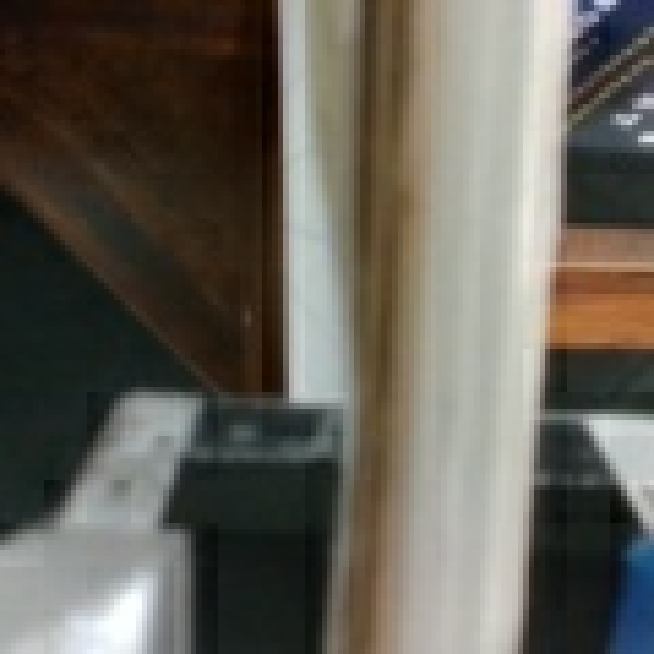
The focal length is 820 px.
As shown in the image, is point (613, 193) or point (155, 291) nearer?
point (155, 291)

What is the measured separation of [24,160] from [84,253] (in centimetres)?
4.7

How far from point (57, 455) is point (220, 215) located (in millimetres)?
333

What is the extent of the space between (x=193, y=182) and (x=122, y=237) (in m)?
0.040

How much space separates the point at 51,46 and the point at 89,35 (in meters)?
0.017

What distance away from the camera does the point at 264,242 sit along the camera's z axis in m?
0.309

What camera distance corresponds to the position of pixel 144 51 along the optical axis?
0.378m

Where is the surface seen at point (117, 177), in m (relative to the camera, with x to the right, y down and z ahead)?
(-0.105, -0.078, 0.369)

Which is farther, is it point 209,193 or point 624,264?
point 209,193

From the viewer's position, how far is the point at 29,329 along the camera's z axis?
614mm

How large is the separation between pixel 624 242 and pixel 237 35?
215mm

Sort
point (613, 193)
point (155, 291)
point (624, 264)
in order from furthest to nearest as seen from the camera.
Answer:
1. point (613, 193)
2. point (155, 291)
3. point (624, 264)

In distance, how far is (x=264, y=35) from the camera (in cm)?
37.0

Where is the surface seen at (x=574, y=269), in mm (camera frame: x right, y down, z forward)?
(67, -25, 250)

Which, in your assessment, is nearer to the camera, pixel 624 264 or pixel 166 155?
pixel 624 264

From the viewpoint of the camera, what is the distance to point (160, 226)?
37.0 cm

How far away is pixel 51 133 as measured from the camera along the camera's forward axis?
1.205 ft

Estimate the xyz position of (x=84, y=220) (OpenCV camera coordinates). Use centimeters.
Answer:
(-11.8, -5.8, 36.5)

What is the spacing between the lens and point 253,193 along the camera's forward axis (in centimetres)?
37.8

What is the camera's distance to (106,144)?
0.370m

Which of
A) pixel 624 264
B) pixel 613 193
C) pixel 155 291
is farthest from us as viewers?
pixel 613 193

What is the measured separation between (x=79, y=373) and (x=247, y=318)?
318 millimetres

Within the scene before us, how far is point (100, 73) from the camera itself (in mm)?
373
